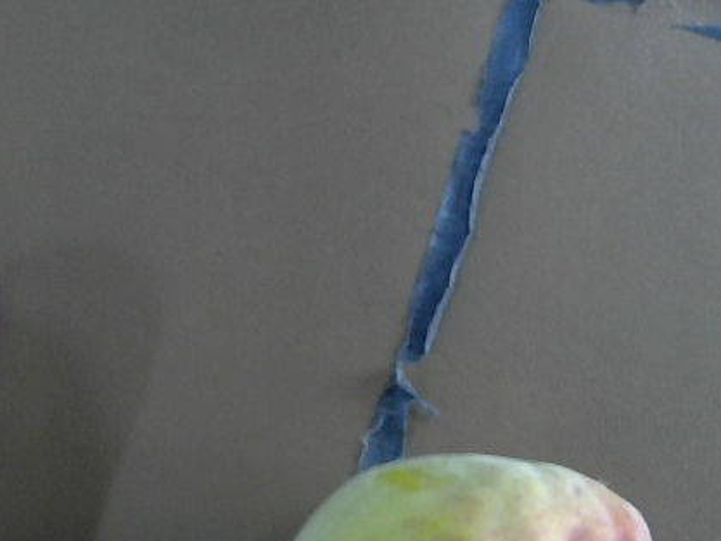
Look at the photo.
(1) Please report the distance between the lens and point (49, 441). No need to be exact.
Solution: 18 centimeters
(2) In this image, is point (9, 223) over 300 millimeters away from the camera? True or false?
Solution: False
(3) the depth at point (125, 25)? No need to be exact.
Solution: 20 centimeters
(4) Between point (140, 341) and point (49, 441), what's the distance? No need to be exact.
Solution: 3 centimeters
